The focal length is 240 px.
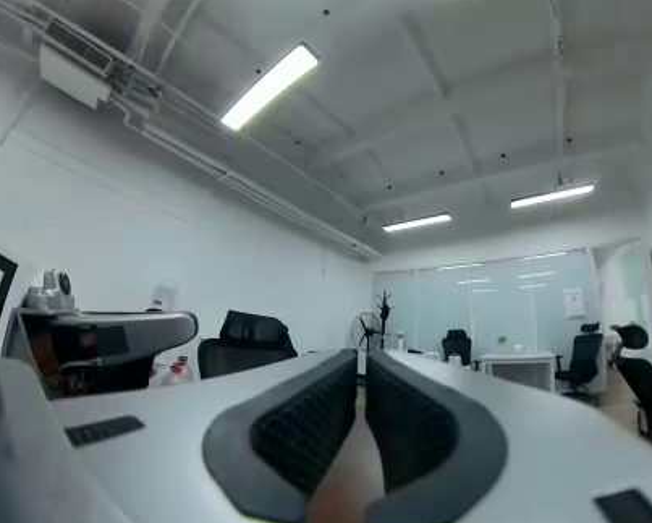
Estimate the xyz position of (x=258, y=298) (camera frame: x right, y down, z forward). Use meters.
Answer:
(-1.028, 0.568, 3.700)

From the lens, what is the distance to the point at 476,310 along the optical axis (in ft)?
12.495

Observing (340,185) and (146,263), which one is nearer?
(146,263)

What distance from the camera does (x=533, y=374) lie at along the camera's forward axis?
2.941m

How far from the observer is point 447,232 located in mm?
4542

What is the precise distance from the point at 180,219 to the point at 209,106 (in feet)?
5.187

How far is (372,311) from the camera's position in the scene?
533.9 centimetres

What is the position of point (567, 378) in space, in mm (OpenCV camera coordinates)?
(3106, 1695, 2201)

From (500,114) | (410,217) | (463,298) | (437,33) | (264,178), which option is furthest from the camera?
(410,217)

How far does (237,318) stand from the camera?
3.943 feet

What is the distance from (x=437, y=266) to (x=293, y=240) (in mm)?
2828

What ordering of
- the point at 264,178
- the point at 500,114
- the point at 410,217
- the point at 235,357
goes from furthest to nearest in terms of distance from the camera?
the point at 410,217 → the point at 264,178 → the point at 500,114 → the point at 235,357

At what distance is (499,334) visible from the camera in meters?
3.436

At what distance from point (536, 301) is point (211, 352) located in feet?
14.502

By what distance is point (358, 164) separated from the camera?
3.889 metres

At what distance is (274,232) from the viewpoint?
159.44 inches

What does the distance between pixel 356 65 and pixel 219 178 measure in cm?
217.4

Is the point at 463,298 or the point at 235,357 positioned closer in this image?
the point at 235,357

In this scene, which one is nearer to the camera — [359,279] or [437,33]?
[437,33]

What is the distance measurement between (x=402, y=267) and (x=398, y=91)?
354.3 cm

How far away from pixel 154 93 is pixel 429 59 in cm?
278.4

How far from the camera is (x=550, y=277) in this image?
3.017 m

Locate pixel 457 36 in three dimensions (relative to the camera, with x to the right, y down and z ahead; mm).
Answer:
(1222, -2193, 1572)
